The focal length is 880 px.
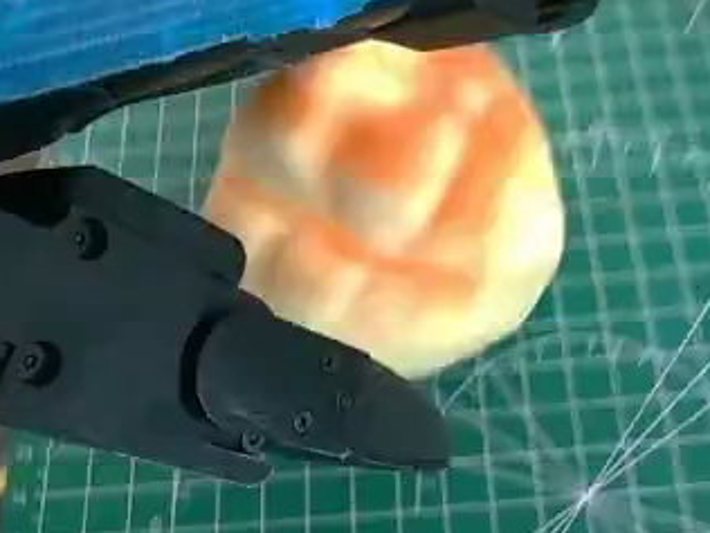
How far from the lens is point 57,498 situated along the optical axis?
19.5 cm

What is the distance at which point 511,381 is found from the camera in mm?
191

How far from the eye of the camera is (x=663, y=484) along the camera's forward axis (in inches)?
6.94

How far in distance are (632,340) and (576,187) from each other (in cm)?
4.1

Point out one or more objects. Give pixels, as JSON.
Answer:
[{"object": "bun", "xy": [394, 205]}]

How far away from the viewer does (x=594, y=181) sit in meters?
0.210

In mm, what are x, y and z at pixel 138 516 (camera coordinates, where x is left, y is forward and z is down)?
(45, 190, 53)

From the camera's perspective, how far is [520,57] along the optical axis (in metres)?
0.228

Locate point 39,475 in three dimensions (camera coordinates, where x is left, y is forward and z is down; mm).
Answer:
(68, 198, 45)

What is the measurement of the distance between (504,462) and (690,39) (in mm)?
123

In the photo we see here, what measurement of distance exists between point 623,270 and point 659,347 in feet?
0.065

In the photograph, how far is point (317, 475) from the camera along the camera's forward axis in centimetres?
18.8

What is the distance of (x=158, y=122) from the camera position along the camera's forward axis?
0.777 ft

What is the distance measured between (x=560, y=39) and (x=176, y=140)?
0.104 meters

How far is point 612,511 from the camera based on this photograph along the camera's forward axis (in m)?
0.176
